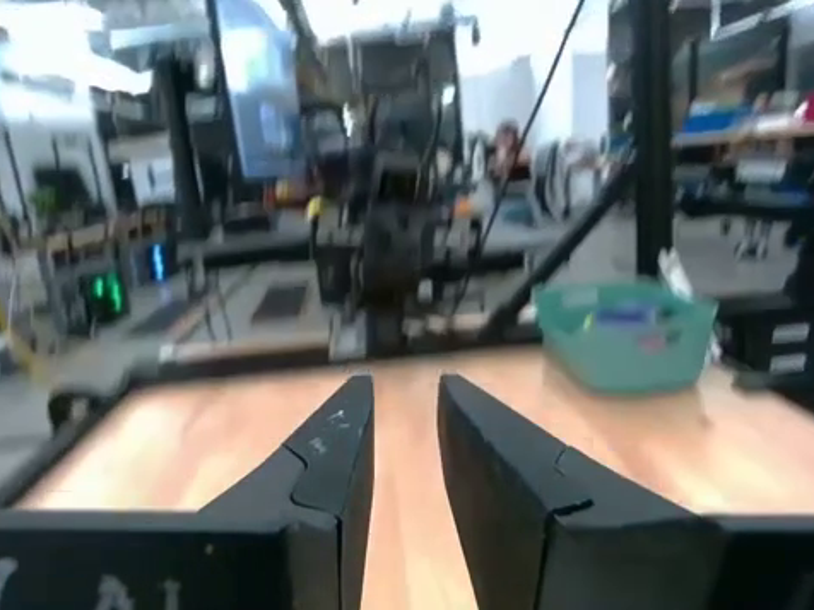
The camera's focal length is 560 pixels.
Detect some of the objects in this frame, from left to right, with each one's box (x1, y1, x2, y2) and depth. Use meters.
computer monitor: [32, 166, 92, 208], 4.733 m
computer monitor: [207, 0, 304, 181], 1.224 m
green plastic basket: [535, 282, 717, 395], 0.547 m
blue storage bin: [681, 108, 751, 133], 3.661 m

